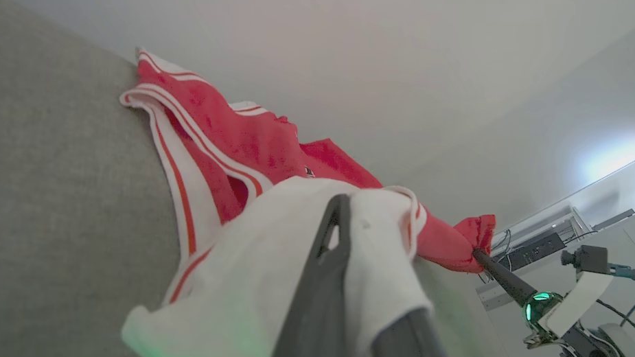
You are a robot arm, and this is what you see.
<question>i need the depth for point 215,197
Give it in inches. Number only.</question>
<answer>10.2</answer>
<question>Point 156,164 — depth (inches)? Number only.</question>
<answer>9.7</answer>
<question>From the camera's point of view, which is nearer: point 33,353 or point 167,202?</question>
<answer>point 33,353</answer>
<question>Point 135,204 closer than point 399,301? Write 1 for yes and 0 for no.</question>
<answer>0</answer>
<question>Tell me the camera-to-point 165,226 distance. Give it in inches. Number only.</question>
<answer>8.7</answer>
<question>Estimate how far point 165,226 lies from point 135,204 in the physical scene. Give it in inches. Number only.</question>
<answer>0.9</answer>
